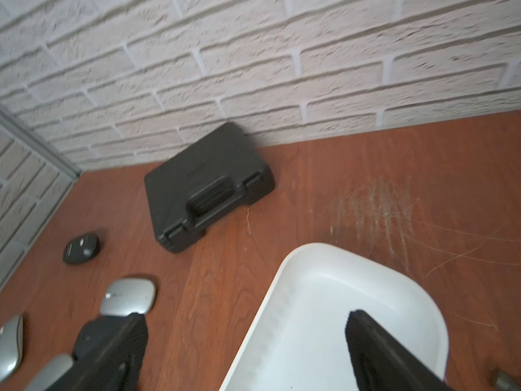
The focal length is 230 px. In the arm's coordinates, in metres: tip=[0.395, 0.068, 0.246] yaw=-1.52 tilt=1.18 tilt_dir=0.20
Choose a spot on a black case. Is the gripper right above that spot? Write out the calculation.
Black case: at (217, 176)
Going straight down, the gripper lands at: (313, 372)
Offset right in the picture ≈ -0.118 m
Offset up in the picture ≈ 0.269 m
Picture right, in the arm's axes = (cos(yaw), sin(yaw)) = (cos(-1.52), sin(-1.52)) = (0.051, -0.999)
Picture up, in the arm's axes = (-sin(yaw), cos(yaw)) = (0.999, 0.051)
Move = offset right × picture right + offset up × picture up = -0.118 × (0.051, -0.999) + 0.269 × (0.999, 0.051) = (0.263, 0.132) m
Goal = tip + move = (0.395, 0.068) + (0.263, 0.132) = (0.658, 0.200) m
Distance to move = √(0.263² + 0.132²) = 0.294 m
Lined up (within 0.02 m)? 0.294 ≥ 0.02, so no
